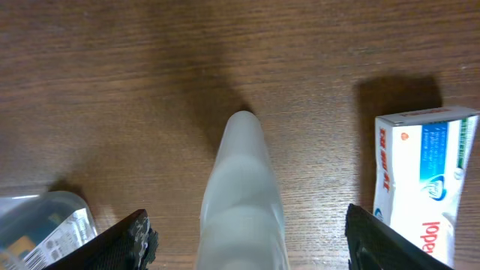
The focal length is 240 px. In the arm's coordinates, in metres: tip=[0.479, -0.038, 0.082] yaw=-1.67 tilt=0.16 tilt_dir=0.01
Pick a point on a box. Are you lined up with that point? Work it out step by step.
Box: at (424, 138)
Where the gripper would land: (240, 149)
Offset right in the picture ~ 0.108 m
Offset up in the picture ~ 0.020 m
Picture right, in the arm's axes = (cos(yaw), sin(yaw)) = (cos(-1.67), sin(-1.67)) = (-0.099, -0.995)
Picture up, in the arm's axes = (-sin(yaw), cos(yaw)) = (0.995, -0.099)
Move = offset right * picture right + offset up * picture up = 0.108 * (-0.099, -0.995) + 0.020 * (0.995, -0.099) = (0.009, -0.109) m
Target = tip + move = (0.479, -0.038) + (0.009, -0.109) = (0.488, -0.147) m
Length of the move = sqrt(0.009**2 + (-0.109)**2) = 0.109 m
Lined up (within 0.02 m)? 0.109 >= 0.02, so no
